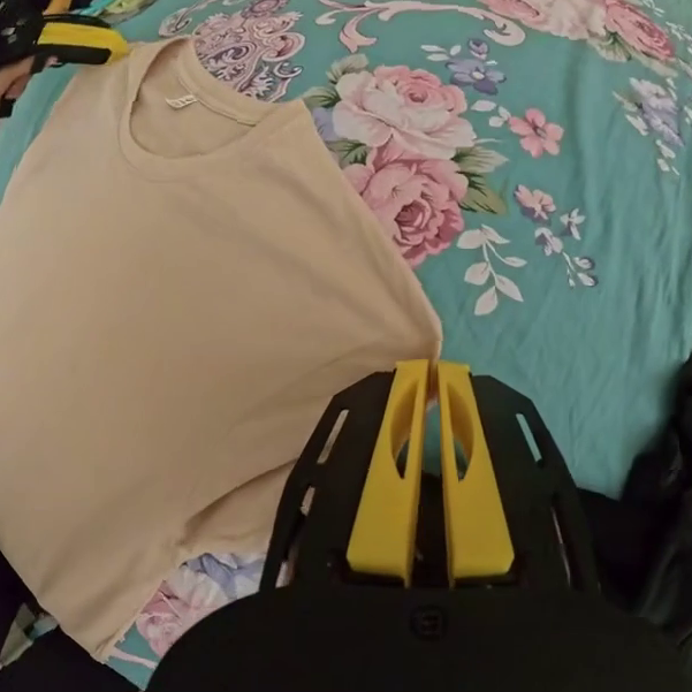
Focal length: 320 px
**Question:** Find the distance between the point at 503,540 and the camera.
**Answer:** 5.4 cm

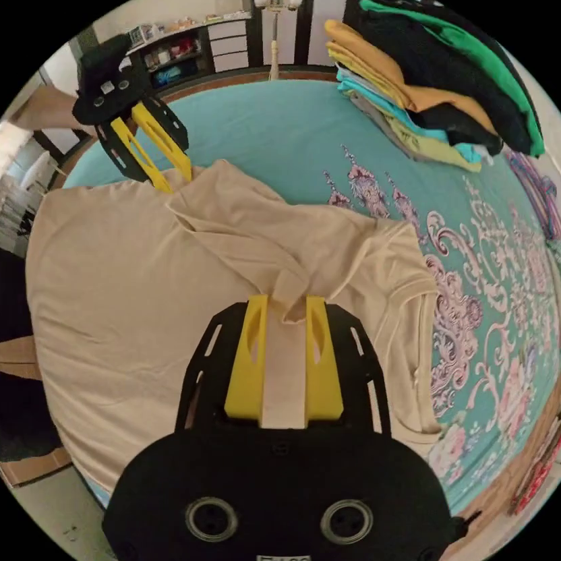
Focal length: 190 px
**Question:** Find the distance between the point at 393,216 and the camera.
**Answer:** 24.5 cm

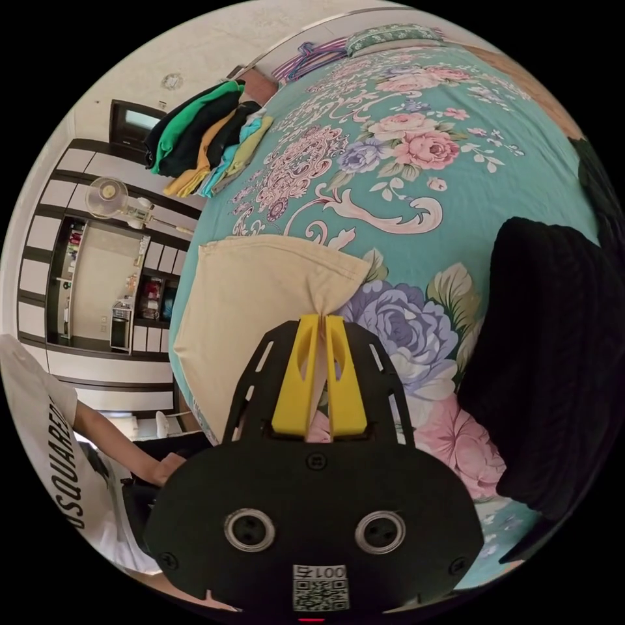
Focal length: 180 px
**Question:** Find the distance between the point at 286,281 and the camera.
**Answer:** 24.1 cm

